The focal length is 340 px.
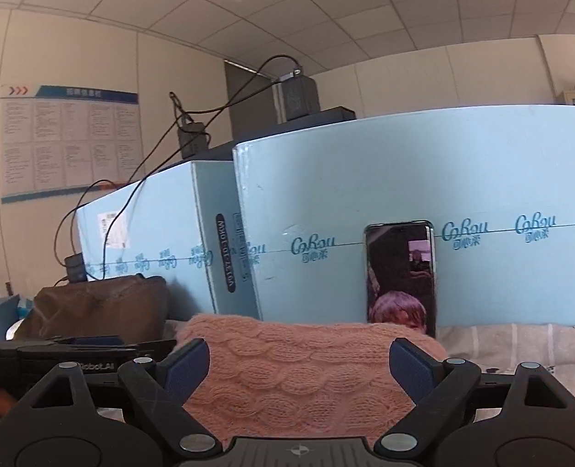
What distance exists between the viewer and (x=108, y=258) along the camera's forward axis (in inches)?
25.80

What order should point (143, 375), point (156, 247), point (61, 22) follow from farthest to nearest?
point (61, 22) > point (156, 247) > point (143, 375)

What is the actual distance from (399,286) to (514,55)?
4146 millimetres

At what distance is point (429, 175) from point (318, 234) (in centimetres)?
14.2

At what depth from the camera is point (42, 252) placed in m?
1.746

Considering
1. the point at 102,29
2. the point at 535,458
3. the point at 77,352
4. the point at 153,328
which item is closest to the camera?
the point at 535,458

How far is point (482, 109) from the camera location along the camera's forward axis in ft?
1.034

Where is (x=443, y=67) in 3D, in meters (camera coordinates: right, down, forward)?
(1.784, -1.971, 3.367)

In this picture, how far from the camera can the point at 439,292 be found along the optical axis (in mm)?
348

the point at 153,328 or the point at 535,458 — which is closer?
the point at 535,458

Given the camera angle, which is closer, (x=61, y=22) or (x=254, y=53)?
(x=61, y=22)

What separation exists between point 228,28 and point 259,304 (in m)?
3.096

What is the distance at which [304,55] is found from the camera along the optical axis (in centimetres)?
360.9

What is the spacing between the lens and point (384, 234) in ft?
1.163

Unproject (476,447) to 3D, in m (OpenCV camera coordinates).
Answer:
(0.035, 0.039, 0.047)

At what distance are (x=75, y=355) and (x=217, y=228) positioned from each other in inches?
13.07

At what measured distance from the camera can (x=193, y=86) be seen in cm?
300.7

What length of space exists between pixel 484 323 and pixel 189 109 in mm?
3131

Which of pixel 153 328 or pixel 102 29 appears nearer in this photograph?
pixel 153 328

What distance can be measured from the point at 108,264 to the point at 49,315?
0.799ft

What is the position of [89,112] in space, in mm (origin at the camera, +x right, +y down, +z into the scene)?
(-1420, -897, 2070)

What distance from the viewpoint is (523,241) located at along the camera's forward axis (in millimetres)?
312

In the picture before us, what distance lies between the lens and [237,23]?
2.675 metres
